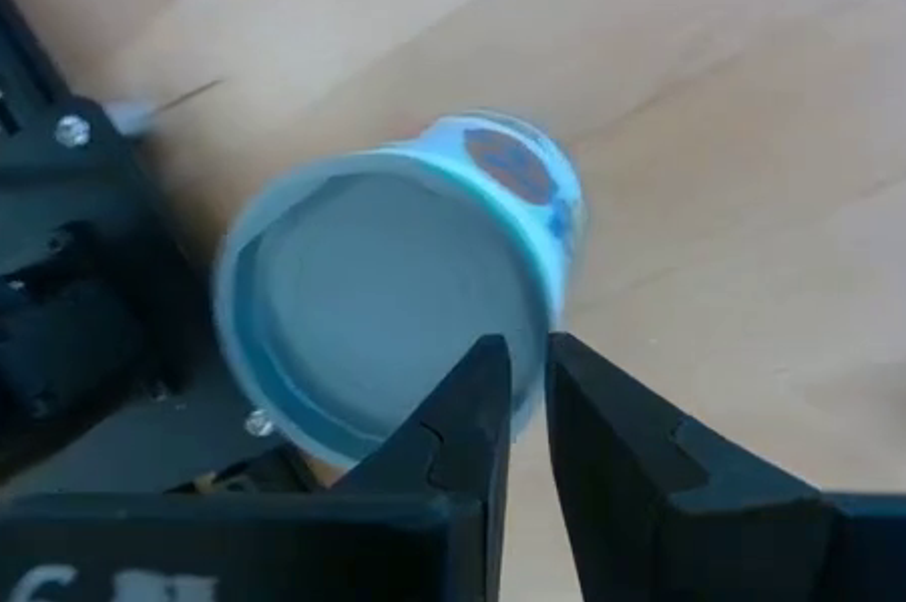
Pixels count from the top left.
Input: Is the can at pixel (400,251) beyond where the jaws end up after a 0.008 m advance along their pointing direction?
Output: Yep
